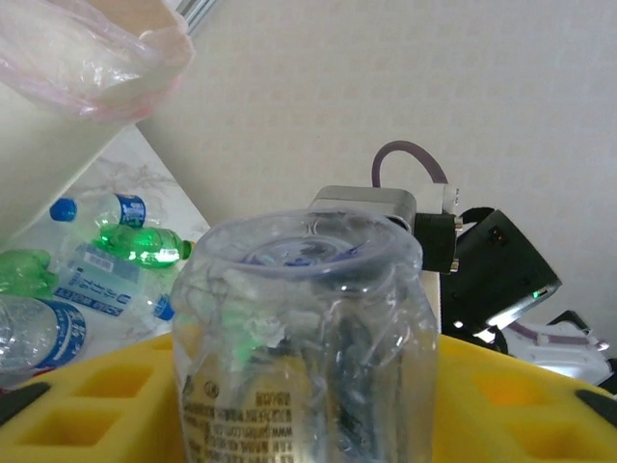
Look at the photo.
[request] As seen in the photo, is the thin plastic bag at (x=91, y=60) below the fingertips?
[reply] no
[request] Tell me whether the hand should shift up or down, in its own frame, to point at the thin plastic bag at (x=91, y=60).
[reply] up
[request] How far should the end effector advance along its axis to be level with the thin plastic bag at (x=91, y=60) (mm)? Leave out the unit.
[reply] 180
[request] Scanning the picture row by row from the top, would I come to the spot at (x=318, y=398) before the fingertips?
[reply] no
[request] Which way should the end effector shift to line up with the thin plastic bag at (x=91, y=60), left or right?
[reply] left
